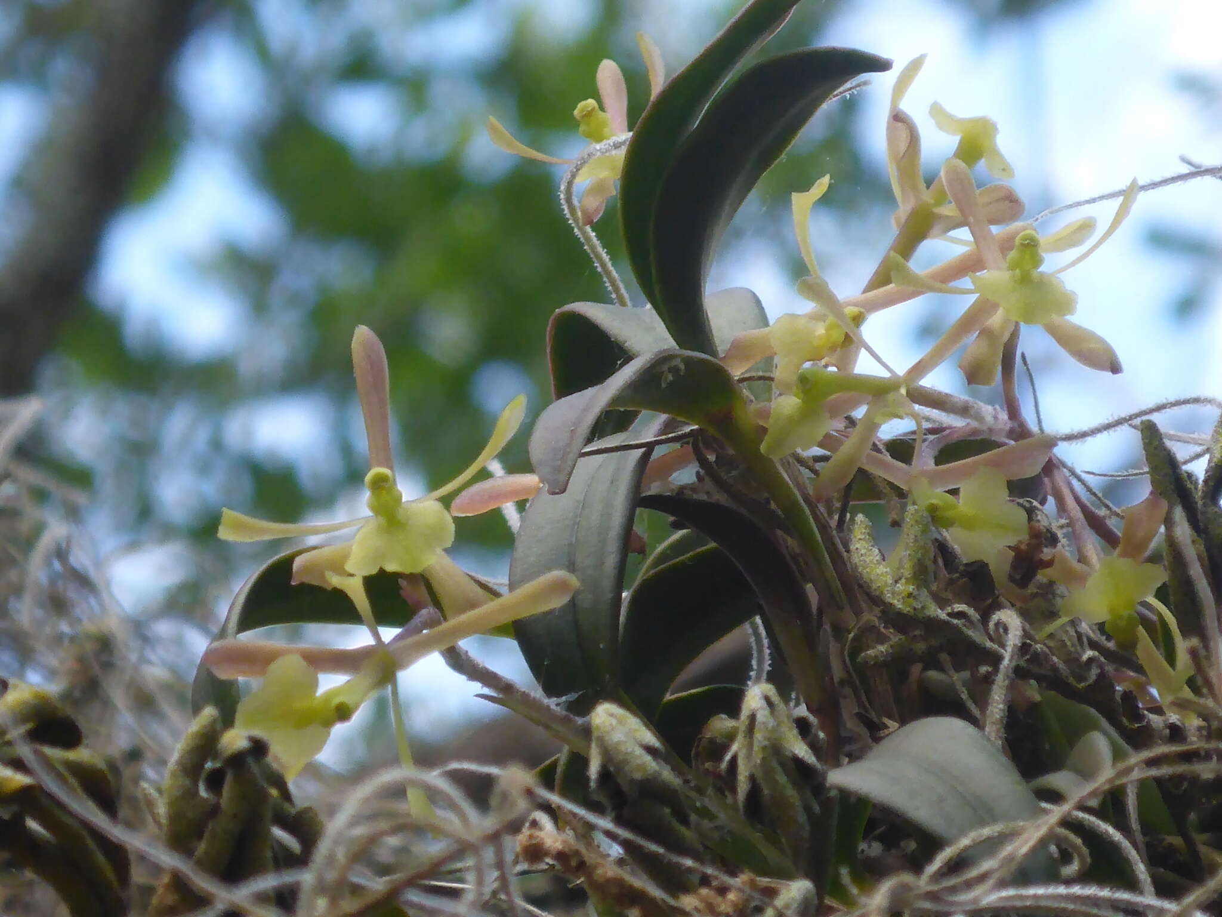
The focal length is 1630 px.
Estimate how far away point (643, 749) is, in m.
0.121
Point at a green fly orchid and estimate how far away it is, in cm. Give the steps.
Pixel: (369, 667)
Edges: (237, 714), (574, 582)
Apparent size = sqrt((574 - 237)**2 + (714 - 582)**2) = 362 px
Real size ~ 2.8 cm
Distance = focal length * real size / apparent size = 1630 * 2.8 / 362 = 12.6 cm
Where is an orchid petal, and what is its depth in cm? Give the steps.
Pixel: (490, 617)
Edges: (395, 658), (576, 579)
Apparent size = sqrt((576 - 395)**2 + (658 - 579)**2) = 197 px
Real size ~ 1.5 cm
Distance = focal length * real size / apparent size = 1630 * 1.5 / 197 = 12.4 cm
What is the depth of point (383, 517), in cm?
13.0
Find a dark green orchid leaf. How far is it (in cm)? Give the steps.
Pixel: (733, 172)
Edges: (653, 302), (809, 48)
Apparent size = sqrt((809 - 653)**2 + (302 - 48)**2) = 298 px
Real size ~ 2.6 cm
Distance = focal length * real size / apparent size = 1630 * 2.6 / 298 = 14.2 cm
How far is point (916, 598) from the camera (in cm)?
13.6
